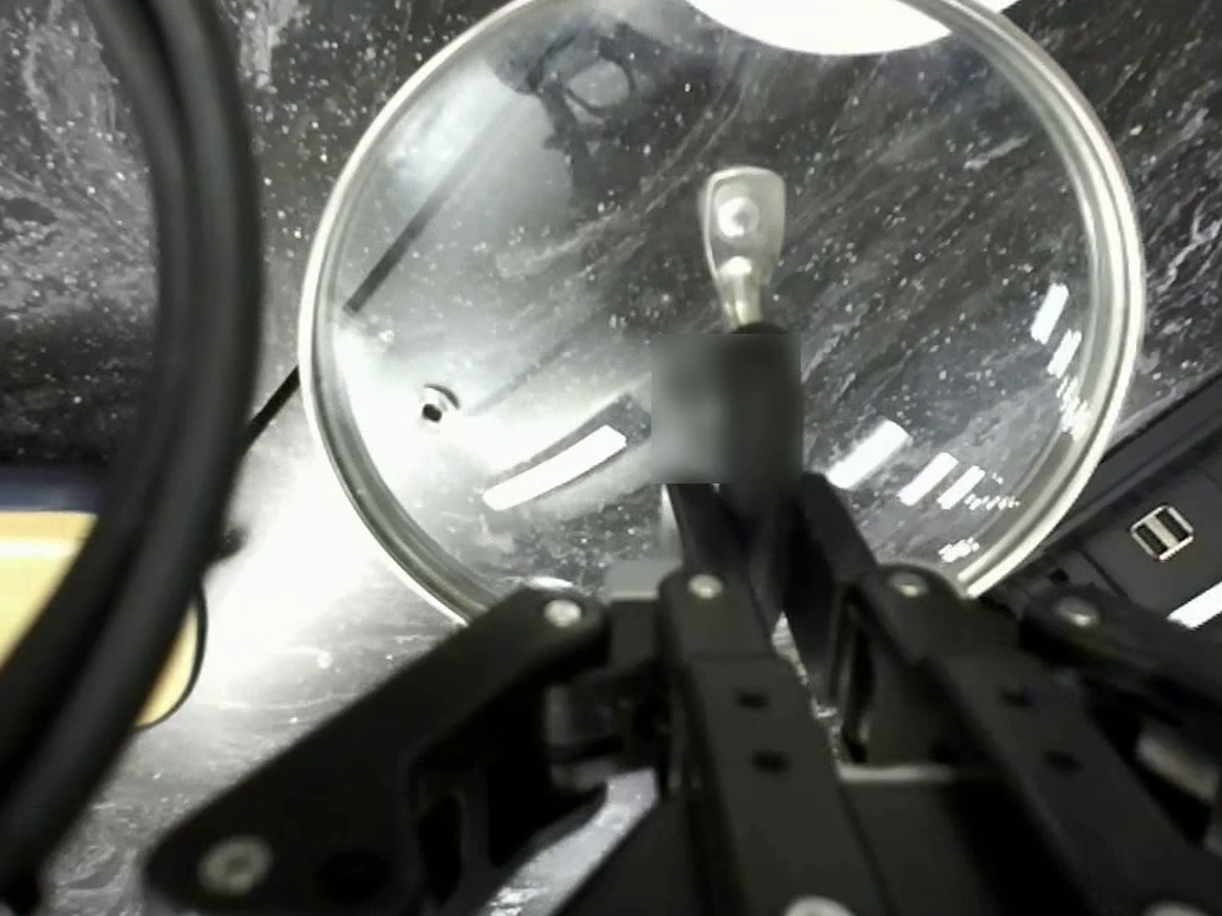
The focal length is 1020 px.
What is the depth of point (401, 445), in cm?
22.5
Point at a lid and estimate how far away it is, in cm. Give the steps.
Position in the image: (511, 268)
Endpoints: (307, 294), (1140, 257)
Size in the image = √((1140 − 307)² + (294 − 257)²) = 834 px
Real size ≈ 16.4 cm
Depth = focal length × real size / size in the image = 1020 × 16.4 / 834 = 20.1 cm
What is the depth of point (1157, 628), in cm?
11.8
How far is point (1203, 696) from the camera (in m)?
0.10
